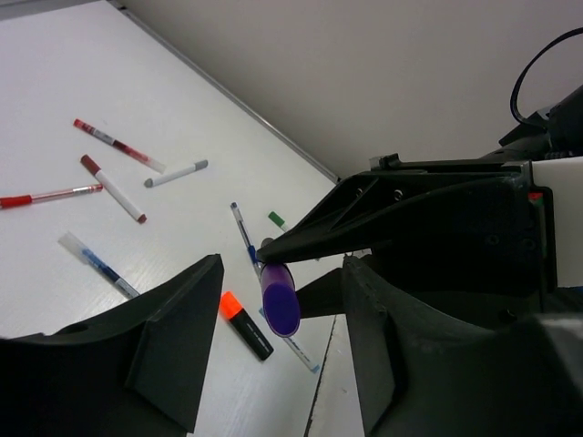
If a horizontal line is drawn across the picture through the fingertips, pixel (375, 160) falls above it.
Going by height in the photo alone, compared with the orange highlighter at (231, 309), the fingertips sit higher.
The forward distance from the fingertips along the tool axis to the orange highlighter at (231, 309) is 0.137 m.
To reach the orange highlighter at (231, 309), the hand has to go left.
